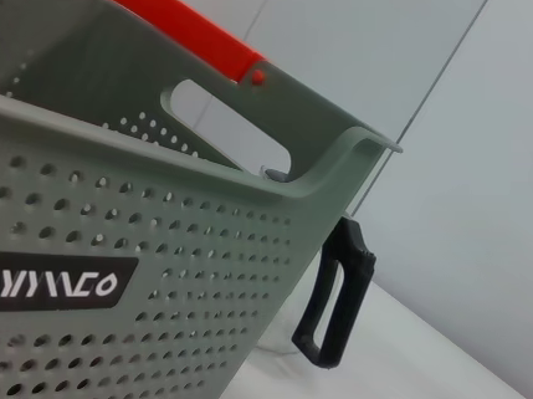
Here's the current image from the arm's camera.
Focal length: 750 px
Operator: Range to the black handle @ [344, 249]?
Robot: 54.6 centimetres
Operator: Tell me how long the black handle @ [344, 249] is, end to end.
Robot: 10.5 centimetres
